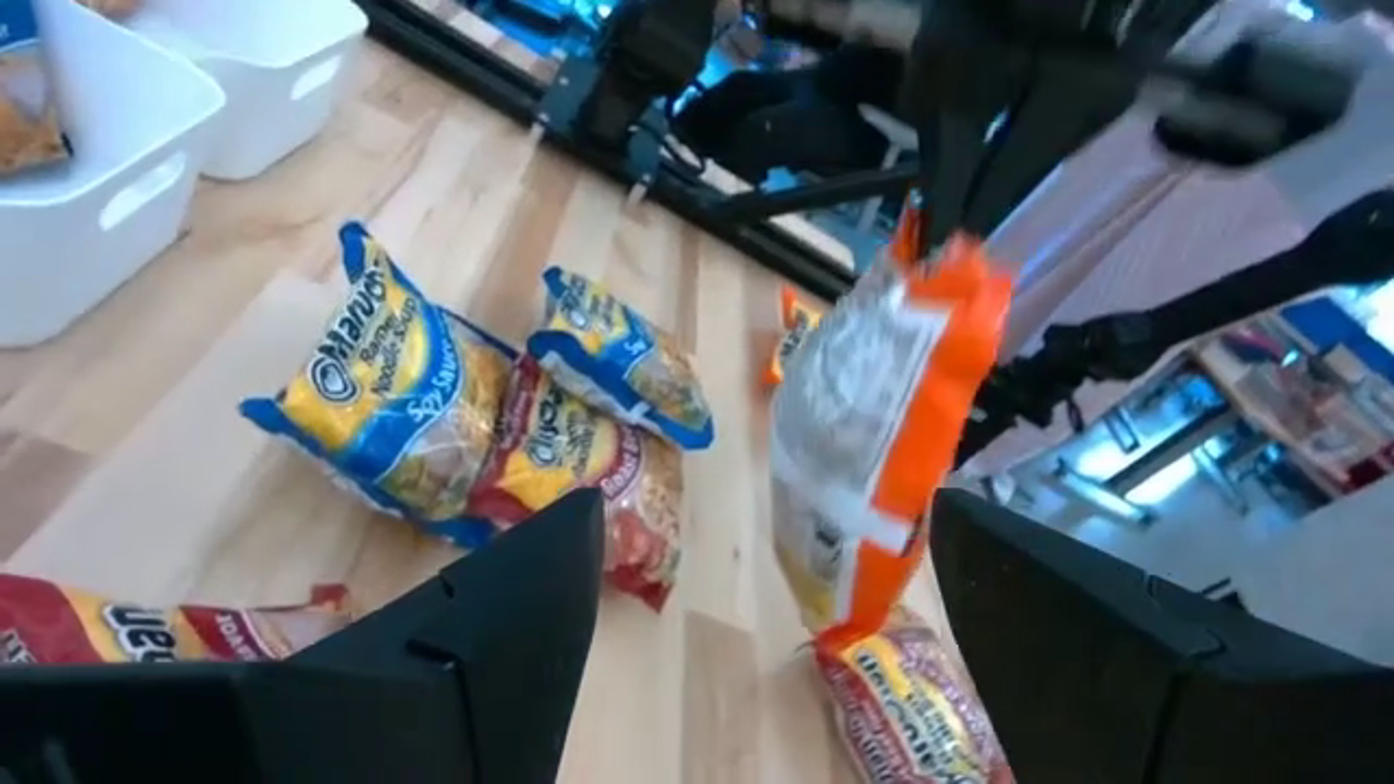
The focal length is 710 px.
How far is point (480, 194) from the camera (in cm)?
55.1
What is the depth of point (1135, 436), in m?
3.581
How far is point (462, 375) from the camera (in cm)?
34.9
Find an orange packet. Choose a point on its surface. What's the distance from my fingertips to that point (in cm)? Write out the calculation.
Where the fingertips would meet: pixel (769, 523), depth ≈ 11.0 cm
Orange packet: pixel (887, 369), depth ≈ 21.4 cm
Ahead = object depth - fingertip depth = 21.4 - 11.0 = 10.4 cm
Right of the fingertips ≈ 4.6 cm
Down from the fingertips ≈ -2.8 cm
Straight-line distance = √(ahead² + right² + down²) = √(10.4² + 4.6² + (-2.8)²) = 11.7 cm
